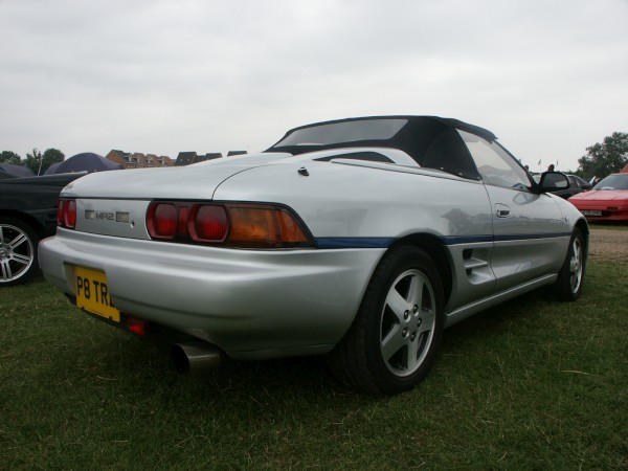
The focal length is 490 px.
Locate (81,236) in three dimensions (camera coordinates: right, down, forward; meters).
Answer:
(-0.98, 0.00, 2.04)

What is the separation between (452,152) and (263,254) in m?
1.55

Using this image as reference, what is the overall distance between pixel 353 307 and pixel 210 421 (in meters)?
0.68

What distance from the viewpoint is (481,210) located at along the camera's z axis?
8.12 ft

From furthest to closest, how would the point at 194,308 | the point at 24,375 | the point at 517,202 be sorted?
the point at 517,202 → the point at 24,375 → the point at 194,308

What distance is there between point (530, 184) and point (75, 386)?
2.92 meters

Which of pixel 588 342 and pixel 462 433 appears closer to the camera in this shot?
pixel 462 433

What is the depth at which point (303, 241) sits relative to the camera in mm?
1614

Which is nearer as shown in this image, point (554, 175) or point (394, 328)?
point (394, 328)

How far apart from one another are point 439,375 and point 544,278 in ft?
4.79

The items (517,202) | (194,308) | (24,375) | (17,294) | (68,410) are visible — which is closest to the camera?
(194,308)

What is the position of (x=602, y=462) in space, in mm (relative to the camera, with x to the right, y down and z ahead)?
(914, 718, 1538)

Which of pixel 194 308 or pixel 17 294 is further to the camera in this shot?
pixel 17 294

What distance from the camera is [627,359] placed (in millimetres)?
2371

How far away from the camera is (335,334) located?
67.8 inches

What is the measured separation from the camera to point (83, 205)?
6.70ft

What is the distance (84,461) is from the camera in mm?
1562

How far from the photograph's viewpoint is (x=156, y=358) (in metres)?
2.41

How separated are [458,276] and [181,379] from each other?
135 centimetres

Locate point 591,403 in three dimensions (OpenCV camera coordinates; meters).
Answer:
(1.09, 0.66, 1.91)

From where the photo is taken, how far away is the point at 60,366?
233cm

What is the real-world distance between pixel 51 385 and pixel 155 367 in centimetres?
43

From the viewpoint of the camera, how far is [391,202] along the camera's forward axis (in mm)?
1912
